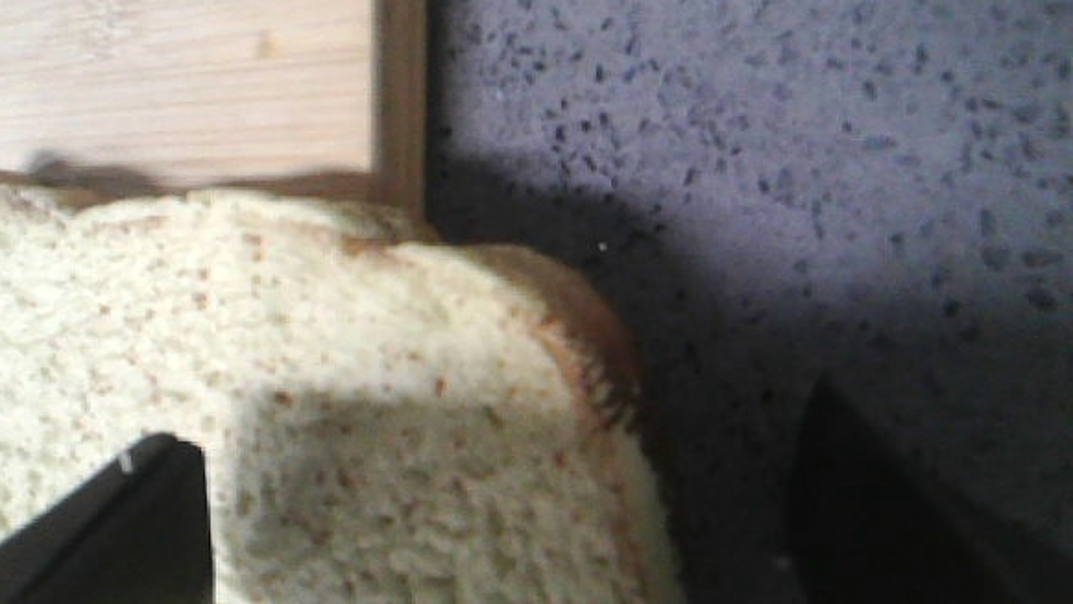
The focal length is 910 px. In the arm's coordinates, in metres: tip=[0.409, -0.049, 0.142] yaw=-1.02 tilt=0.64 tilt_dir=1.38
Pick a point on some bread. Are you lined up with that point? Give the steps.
Bread: at (392, 433)
Going straight down, the gripper lands at: (499, 492)
Error right in the picture: about -0.014 m
Error up in the picture: about 0.008 m
Picture right, in the arm's axes = (cos(yaw), sin(yaw)) = (cos(-1.02), sin(-1.02)) = (0.523, -0.852)
Picture up, in the arm's axes = (-sin(yaw), cos(yaw)) = (0.852, 0.523)
Move = error right * picture right + error up * picture up = -0.014 * (0.523, -0.852) + 0.008 * (0.852, 0.523) = (-0.001, 0.016) m
Target = tip + move = (0.409, -0.049) + (-0.001, 0.016) = (0.408, -0.033) m
Distance to move = sqrt((-0.001)^2 + 0.016^2) = 0.016 m
Lined up (within 0.02 m)? 0.016 < 0.02, so yes
